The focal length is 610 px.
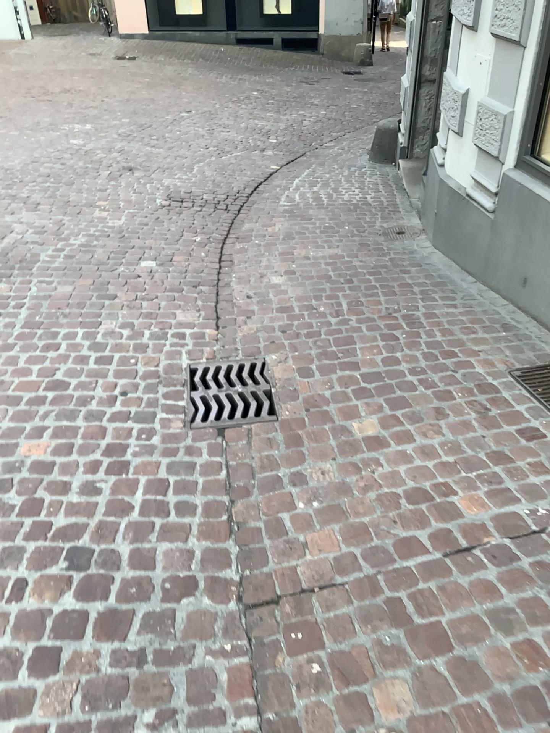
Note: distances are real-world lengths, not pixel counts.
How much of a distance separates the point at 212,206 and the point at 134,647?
3.83m

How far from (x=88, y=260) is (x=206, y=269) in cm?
75

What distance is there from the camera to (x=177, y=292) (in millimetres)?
3521

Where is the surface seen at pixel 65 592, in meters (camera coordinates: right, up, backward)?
(-0.59, -0.66, -1.73)

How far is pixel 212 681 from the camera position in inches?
59.8

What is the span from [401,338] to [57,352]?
165 cm

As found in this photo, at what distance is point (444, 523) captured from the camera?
1.93 meters

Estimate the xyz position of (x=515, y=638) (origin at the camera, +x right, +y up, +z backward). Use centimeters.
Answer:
(62, -72, -158)

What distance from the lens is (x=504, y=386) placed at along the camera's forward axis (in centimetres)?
257

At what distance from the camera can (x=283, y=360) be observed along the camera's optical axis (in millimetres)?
2885

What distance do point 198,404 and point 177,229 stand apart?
2.16m

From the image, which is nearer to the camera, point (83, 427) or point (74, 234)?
point (83, 427)

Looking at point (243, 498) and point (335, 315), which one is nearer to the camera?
point (243, 498)

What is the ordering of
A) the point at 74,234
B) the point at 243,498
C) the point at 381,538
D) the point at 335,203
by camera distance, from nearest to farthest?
the point at 381,538, the point at 243,498, the point at 74,234, the point at 335,203

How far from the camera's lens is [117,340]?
9.91ft

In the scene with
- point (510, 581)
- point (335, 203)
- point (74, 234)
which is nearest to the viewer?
point (510, 581)

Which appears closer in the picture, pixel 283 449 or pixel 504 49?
pixel 283 449

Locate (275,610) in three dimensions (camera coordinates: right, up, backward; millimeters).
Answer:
(3, -695, -1698)

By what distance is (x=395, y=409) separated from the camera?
2.49 metres

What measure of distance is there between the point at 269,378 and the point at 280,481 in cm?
70

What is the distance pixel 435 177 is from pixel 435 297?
1.06 metres

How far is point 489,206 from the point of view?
3.27 meters

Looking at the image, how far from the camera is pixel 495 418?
239cm
